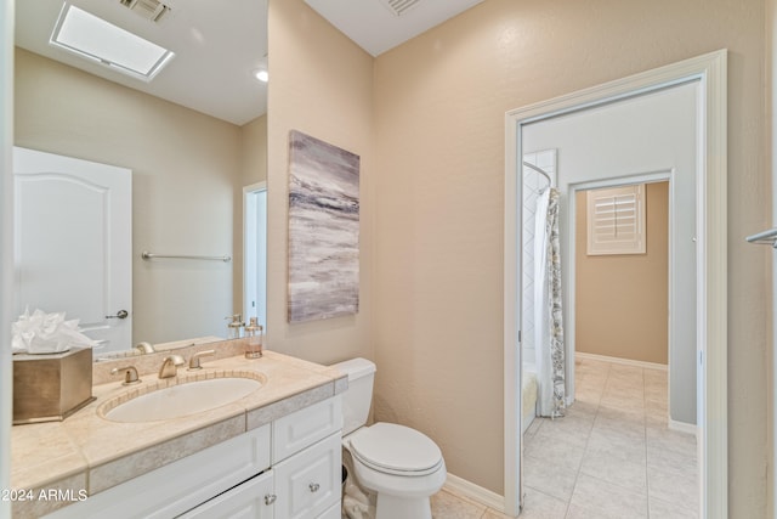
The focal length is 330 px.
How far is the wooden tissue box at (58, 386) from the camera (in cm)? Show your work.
Edges: (12, 386), (92, 386)
Actual size: about 21.4 cm
Apparent size = 92 - 12 = 80 px
Depth = focal length * actual size / apparent size = 330 * 21.4 / 80 = 88.3 cm
